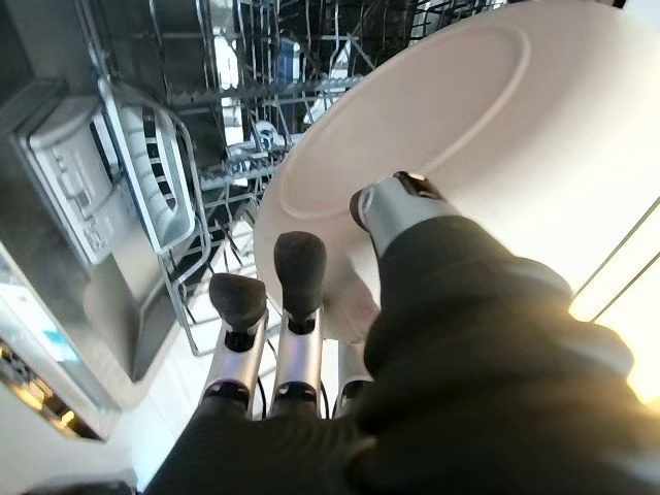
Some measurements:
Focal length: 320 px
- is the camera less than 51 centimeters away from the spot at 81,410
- yes
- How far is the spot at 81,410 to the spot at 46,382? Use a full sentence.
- The spot at 81,410 and the spot at 46,382 sit about 6.6 centimeters from each other.
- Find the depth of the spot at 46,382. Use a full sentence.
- In camera coordinates, the spot at 46,382 has a depth of 28.7 centimeters.
